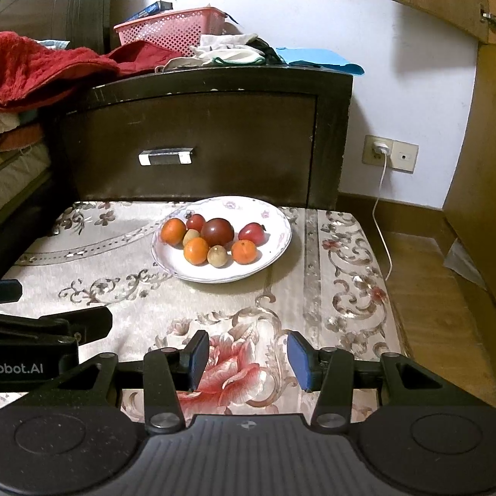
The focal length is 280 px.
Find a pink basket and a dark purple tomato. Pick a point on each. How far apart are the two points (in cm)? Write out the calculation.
Pink basket: at (171, 32), depth: about 43.8 cm
Dark purple tomato: at (217, 231), depth: about 34.7 cm
Gap across the image: about 48.8 cm
Depth gap = 43.8 - 34.7 = 9.1 cm
Distance = sqrt(gap across the image^2 + depth gap^2) = sqrt(48.8^2 + 9.1^2) = 49.6 cm
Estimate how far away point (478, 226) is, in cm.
57.0
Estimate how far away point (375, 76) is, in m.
0.57
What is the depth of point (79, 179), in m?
0.47
